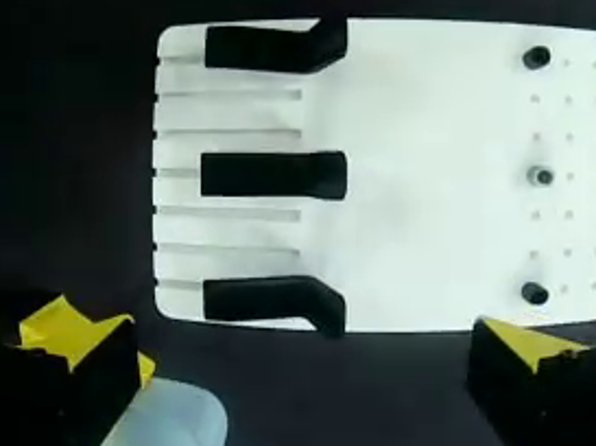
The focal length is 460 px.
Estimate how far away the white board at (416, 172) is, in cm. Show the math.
Actual size ≈ 15.7 cm
Edges: (416, 20), (416, 331)
Size in pixels = 331 − 20 = 311 px
Distance = focal length × actual size / size in pixels = 460 × 15.7 / 311 = 23.2 cm
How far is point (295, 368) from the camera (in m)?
0.230
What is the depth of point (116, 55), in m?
0.243
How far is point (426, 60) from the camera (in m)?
0.222
